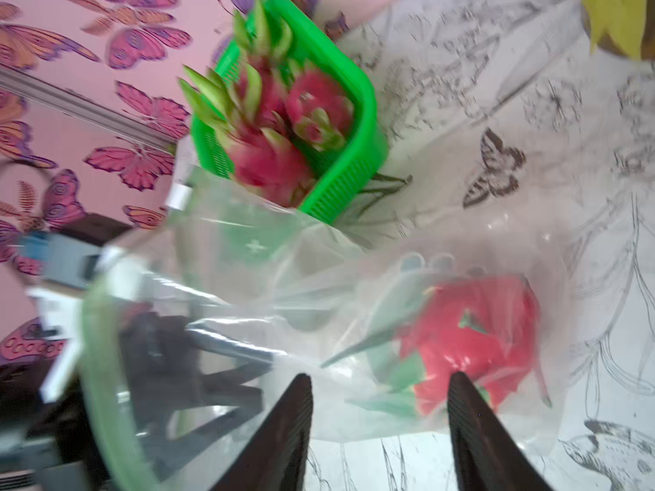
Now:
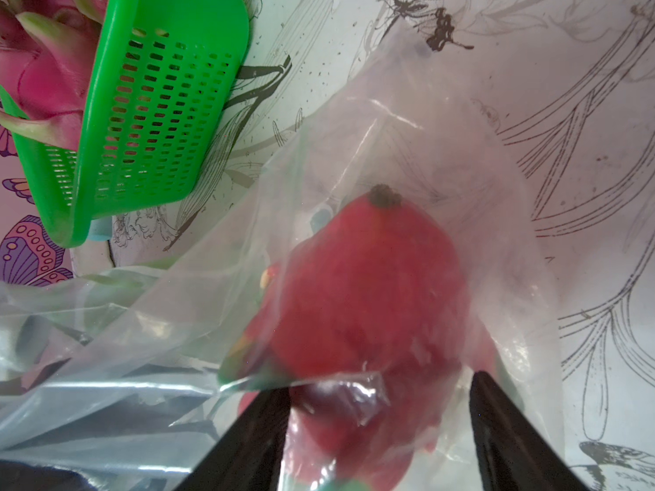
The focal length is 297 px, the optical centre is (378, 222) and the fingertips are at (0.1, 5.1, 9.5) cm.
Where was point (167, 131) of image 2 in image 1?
[331, 206]
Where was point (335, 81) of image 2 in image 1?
[442, 196]
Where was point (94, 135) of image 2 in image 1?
[309, 205]
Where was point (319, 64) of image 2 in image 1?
[432, 185]
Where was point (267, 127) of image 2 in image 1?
[387, 212]
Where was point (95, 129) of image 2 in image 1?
[311, 203]
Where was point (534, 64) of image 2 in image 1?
[561, 213]
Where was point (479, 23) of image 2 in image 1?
[533, 187]
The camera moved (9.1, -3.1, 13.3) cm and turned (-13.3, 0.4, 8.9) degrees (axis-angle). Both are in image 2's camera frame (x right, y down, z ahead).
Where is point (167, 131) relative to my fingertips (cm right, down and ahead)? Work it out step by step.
Same point in image 1: (331, 206)
Lens distortion: small
Without the rotation = (331, 206) rotated by (13.3, -0.4, -8.9) degrees = (320, 143)
Shift in x = 320 - 167 = 153 px
Pixels from centre = 320 - 378 = -58 px
Depth = (focal length × move right - pixels from centre × move ahead) / shift = (297 × 9.1 - (-58) × 13.3) / 153 = (2702.7 - (-771.4)) / 153 = 3474.1 / 153 = 22.7 cm
Right of the camera ≈ -16.2 cm
Down from the camera ≈ -6.5 cm
From the fingertips = (right, down, depth) - fingertips = (-16.2, -6.5, 22.7) - (0.1, 5.1, 9.5) = (-16.3, -11.6, 13.2) cm
Between the fingers? no
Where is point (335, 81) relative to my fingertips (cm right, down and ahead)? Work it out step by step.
Same point in image 1: (442, 196)
Lens distortion: small
Without the rotation = (442, 196) rotated by (13.3, -0.4, -8.9) degrees = (433, 114)
Shift in x = 433 - 335 = 98 px
Pixels from centre = 433 - 378 = 55 px
Depth = (focal length × move right - pixels from centre × move ahead) / shift = (297 × 9.1 - 55 × 13.3) / 98 = (2702.7 - 731.5) / 98 = 1971.2 / 98 = 20.1 cm
Right of the camera ≈ -2.9 cm
Down from the camera ≈ -8.9 cm
From the fingertips = (right, down, depth) - fingertips = (-2.9, -8.9, 20.1) - (0.1, 5.1, 9.5) = (-3.0, -14.0, 10.6) cm
Between the fingers? no
